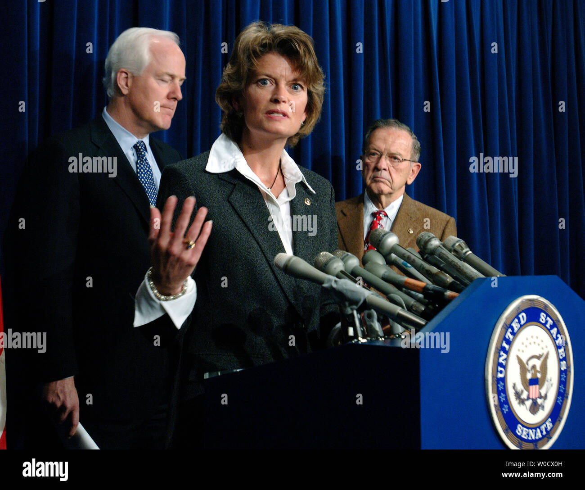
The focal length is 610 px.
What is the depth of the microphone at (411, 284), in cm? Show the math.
Edges: (365, 267), (451, 299)
Actual span across the view ≈ 16.2 cm
Apparent span = √((451 - 365)² + (299 - 267)²) = 92 px
Distance = focal length · actual span / apparent span = 610 · 16.2 / 92 = 107.4 cm
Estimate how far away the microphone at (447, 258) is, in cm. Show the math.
Edges: (417, 237), (472, 282)
Actual span across the view ≈ 13.1 cm
Apparent span = √((472 - 417)² + (282 - 237)²) = 71 px
Distance = focal length · actual span / apparent span = 610 · 13.1 / 71 = 112.5 cm
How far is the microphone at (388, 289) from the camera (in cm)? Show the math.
Edges: (333, 251), (429, 319)
Actual span across the view ≈ 19.9 cm
Apparent span = √((429 - 333)² + (319 - 251)²) = 118 px
Distance = focal length · actual span / apparent span = 610 · 19.9 / 118 = 102.9 cm
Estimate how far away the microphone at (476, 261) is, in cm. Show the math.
Edges: (447, 236), (501, 276)
Actual span across the view ≈ 12.6 cm
Apparent span = √((501 - 447)² + (276 - 236)²) = 67 px
Distance = focal length · actual span / apparent span = 610 · 12.6 / 67 = 114.7 cm
